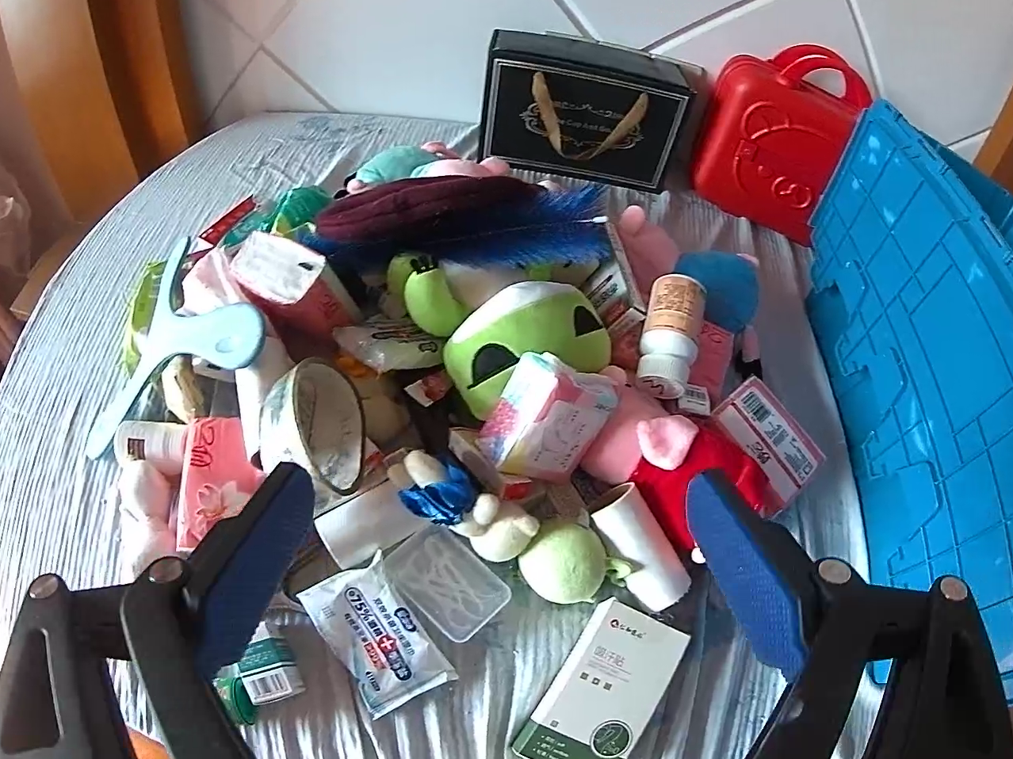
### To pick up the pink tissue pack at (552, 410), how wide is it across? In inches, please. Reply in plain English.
The width across the pink tissue pack at (552, 410) works out to 3 inches.

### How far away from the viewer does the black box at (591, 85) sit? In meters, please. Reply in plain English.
From where the picture was taken, the black box at (591, 85) is about 0.56 meters away.

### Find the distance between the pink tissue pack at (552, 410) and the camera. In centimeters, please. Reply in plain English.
The pink tissue pack at (552, 410) appears at a camera distance of 32 centimeters.

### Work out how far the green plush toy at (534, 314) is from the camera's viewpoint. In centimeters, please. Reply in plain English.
The estimated depth of the green plush toy at (534, 314) from the camera is 37 centimeters.

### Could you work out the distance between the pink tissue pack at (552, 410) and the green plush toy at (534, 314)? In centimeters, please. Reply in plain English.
The distance from the pink tissue pack at (552, 410) to the green plush toy at (534, 314) is 8 centimeters.

